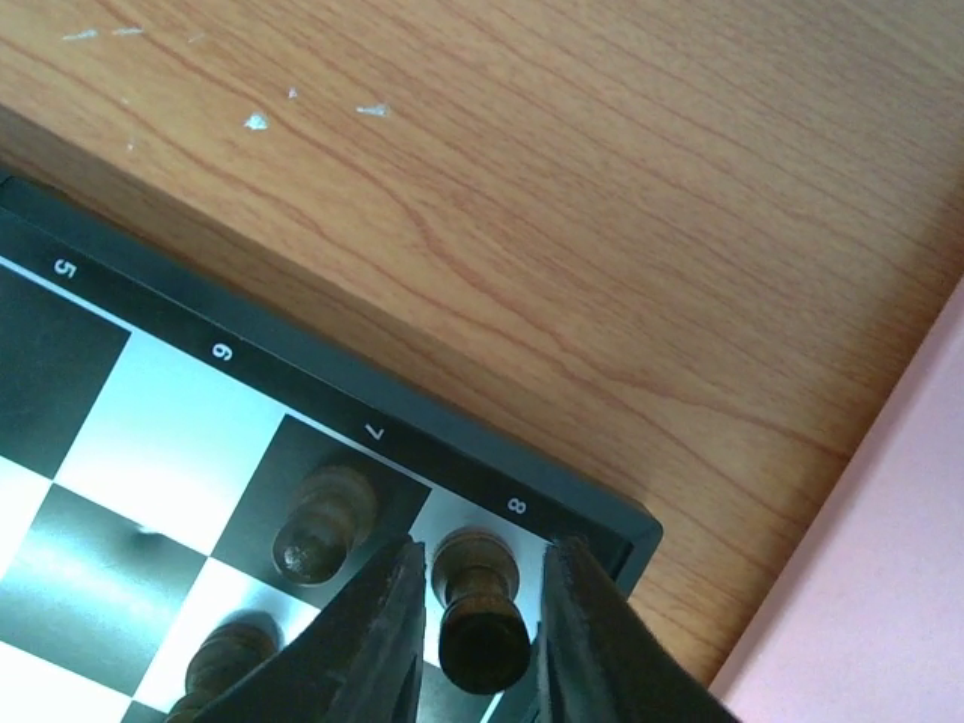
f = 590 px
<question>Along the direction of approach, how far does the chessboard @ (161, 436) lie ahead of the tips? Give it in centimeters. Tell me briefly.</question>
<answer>About 2.0 cm.</answer>
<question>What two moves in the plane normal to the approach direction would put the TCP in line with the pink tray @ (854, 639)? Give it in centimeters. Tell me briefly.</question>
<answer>Slide 8.8 cm to the right and 4.9 cm down.</answer>
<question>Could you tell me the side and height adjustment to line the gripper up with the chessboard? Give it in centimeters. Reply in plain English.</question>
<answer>6.2 cm to the left and 1.2 cm up to line up with the chessboard.</answer>
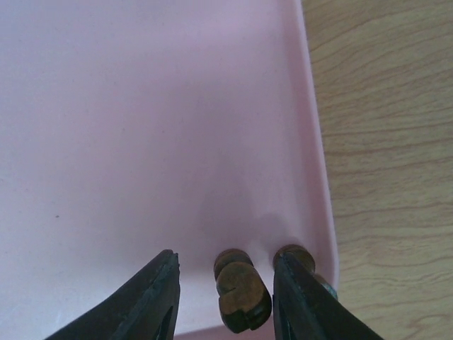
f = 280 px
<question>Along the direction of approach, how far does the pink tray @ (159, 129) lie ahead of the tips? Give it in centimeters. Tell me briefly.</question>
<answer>About 3.8 cm.</answer>
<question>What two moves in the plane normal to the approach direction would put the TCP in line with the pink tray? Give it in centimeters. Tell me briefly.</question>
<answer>Slide 2.9 cm to the left and 3.8 cm up.</answer>
